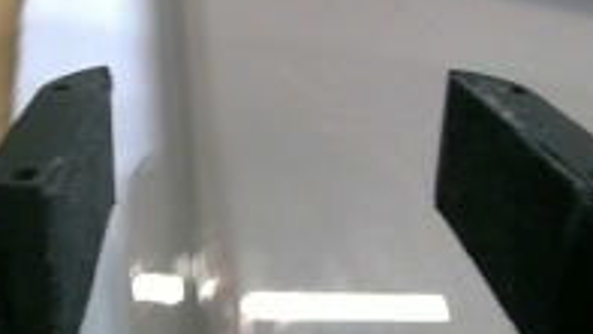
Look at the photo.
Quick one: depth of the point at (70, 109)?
8.6 centimeters
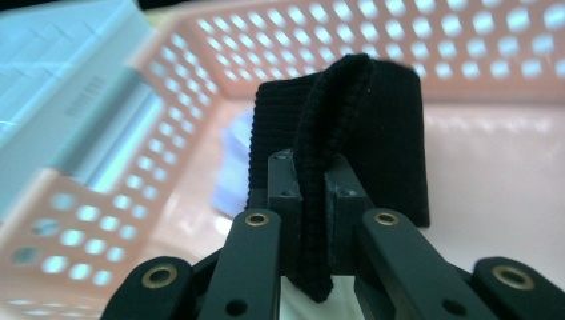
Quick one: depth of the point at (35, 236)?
14.8 centimeters
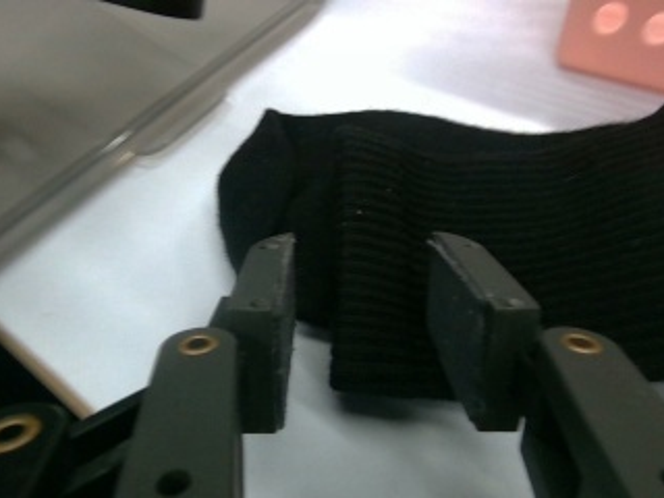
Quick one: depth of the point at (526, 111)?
15.6 centimeters
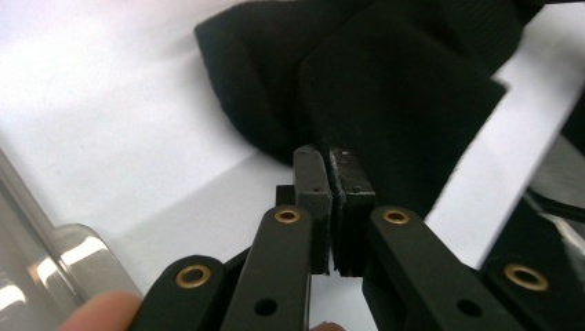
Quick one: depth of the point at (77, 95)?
10.9 centimeters
